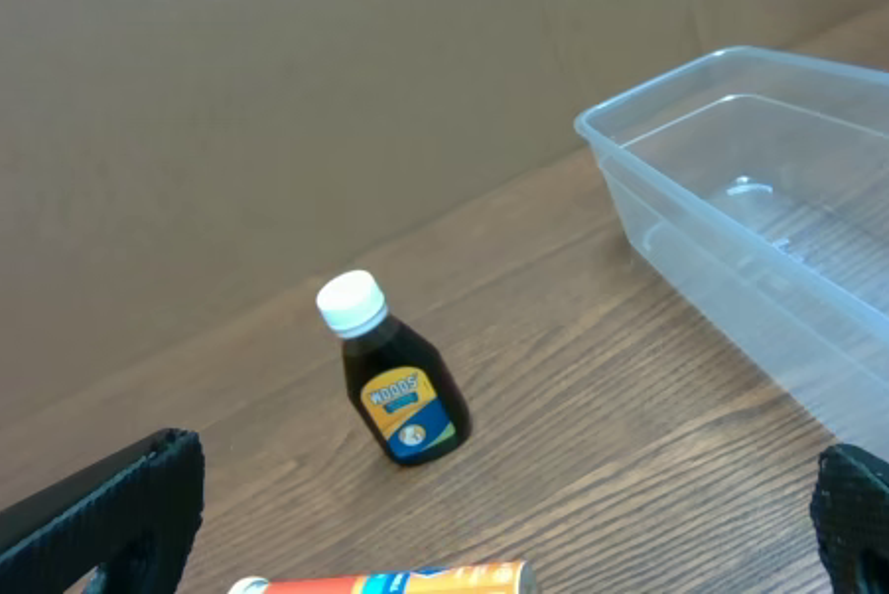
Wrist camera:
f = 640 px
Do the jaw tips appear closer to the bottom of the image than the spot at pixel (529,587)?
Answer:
Nope
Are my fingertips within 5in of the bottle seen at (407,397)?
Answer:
Nope
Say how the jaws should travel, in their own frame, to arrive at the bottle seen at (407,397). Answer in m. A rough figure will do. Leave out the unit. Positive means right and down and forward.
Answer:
(-0.05, +0.14, +0.19)
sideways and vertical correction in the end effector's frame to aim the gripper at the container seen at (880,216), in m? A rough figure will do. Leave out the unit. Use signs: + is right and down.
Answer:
(+0.22, +0.08)
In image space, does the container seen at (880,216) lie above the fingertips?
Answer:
Yep
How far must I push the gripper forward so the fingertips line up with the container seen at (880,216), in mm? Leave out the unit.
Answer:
269
